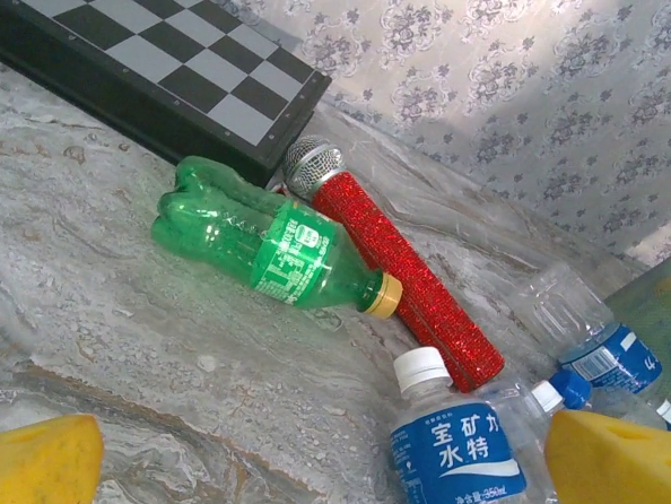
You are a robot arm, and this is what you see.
Would sliding the green bottle seen at [276, 243] a little rightward in the image bring it nearer to the red glitter microphone seen at [400, 271]?
yes
Would shifting the gripper slightly leftward, as seen by the camera, bring it nearer to the red glitter microphone seen at [400, 271]?
no
